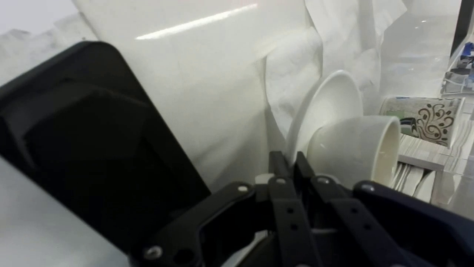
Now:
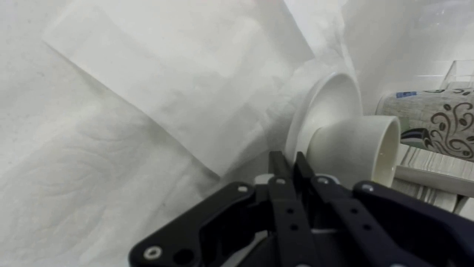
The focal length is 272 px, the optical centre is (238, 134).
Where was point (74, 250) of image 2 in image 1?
[282, 97]
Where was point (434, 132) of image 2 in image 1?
[419, 120]
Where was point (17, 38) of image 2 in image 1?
out of view
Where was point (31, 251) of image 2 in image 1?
[274, 87]
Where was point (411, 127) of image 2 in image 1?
[405, 117]
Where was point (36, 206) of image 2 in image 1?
[282, 65]
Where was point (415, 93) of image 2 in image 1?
[409, 97]
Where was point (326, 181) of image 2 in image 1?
on the gripper
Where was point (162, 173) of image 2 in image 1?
[312, 78]
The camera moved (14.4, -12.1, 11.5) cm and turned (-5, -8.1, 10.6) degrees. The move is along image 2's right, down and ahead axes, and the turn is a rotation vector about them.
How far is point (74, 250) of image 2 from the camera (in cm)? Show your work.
Same point in image 1: (282, 97)
Lens distortion: small
Corrected for the turn = (282, 97) rotated by (5, 8.1, -10.6) degrees = (313, 59)
Parallax in x = 313 - 74 = 239 px
Pixels from centre = 313 - 238 = 75 px
Depth = (focal length · move right - pixels from centre · move ahead) / parallax = (272 · 14.4 - 75 · 11.5) / 239 = (3916.8 - 862.5) / 239 = 3054.3 / 239 = 12.8 cm
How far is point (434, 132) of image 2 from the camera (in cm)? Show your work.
Same point in image 1: (419, 120)
Lens distortion: small
Corrected for the turn = (419, 120) rotated by (5, 8.1, -10.6) degrees = (475, 52)
Parallax in y = 52 - 132 = -80 px
Pixels from centre = 52 - 134 = -82 px
Depth = (focal length · move down - pixels from centre · move ahead) / parallax = (272 · (-12.1) - (-82) · 11.5) / (-80) = (-3291.2 - (-943)) / (-80) = -2348.2 / (-80) = 29.4 cm
